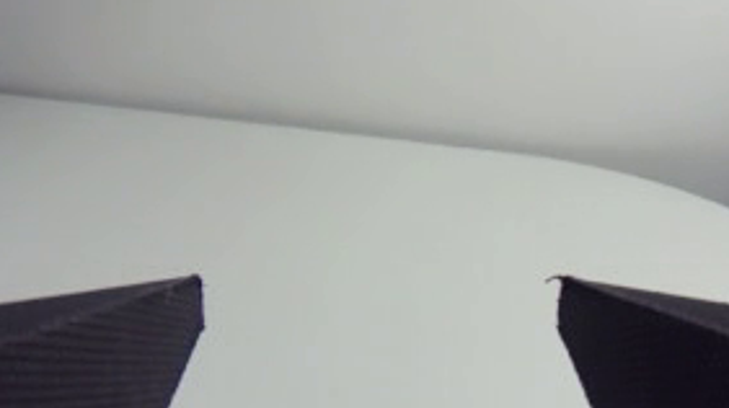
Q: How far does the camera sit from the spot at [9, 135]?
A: 681 millimetres
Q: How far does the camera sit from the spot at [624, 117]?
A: 702 millimetres
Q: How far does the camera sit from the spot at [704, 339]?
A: 65 millimetres
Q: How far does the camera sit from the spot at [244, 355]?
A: 421 millimetres
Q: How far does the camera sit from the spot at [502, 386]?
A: 408 millimetres
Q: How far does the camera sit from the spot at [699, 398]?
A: 65 millimetres
